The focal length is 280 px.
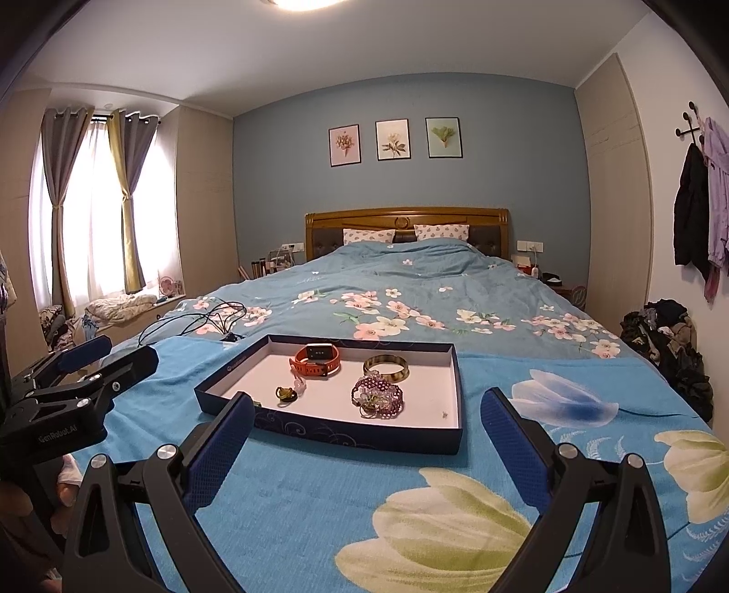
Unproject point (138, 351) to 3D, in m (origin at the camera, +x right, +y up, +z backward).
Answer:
(-0.135, -0.021, -0.125)

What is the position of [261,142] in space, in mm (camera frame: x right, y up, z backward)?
(-1112, 1849, -2424)

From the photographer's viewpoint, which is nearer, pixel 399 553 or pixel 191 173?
pixel 399 553

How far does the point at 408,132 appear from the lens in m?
2.071

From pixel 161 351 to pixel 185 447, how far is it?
20.74 inches

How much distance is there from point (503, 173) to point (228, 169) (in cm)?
279.8

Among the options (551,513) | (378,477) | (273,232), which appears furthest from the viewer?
(273,232)

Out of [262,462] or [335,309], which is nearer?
[262,462]

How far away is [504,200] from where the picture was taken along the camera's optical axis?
204.5 centimetres

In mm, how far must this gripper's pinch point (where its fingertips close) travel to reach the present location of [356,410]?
186

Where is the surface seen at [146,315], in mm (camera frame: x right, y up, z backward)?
(-1808, 1, -1787)

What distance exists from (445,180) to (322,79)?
5.048 ft

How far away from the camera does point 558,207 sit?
1.906 meters

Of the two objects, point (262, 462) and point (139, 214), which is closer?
point (262, 462)

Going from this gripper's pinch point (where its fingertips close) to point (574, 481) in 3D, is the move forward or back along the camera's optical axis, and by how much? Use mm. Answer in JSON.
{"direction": "back", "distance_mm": 82}

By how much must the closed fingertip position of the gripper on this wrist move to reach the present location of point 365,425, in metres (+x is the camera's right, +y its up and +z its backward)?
(-0.001, -0.059, -0.104)

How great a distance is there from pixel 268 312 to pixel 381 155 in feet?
6.216

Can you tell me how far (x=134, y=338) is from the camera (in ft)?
2.688

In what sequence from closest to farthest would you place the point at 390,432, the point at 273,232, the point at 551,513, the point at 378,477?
the point at 551,513 → the point at 378,477 → the point at 390,432 → the point at 273,232

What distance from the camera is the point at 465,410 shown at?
28.7 centimetres

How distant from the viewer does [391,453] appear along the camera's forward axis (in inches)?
9.28

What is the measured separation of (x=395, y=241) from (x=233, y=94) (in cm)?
221.6

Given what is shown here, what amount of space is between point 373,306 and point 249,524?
732mm

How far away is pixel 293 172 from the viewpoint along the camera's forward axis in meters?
2.454

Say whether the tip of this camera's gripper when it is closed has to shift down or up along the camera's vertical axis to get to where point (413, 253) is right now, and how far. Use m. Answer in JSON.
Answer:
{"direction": "up", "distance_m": 0.486}

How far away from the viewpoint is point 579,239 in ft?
6.321

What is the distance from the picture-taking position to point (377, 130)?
213.1cm
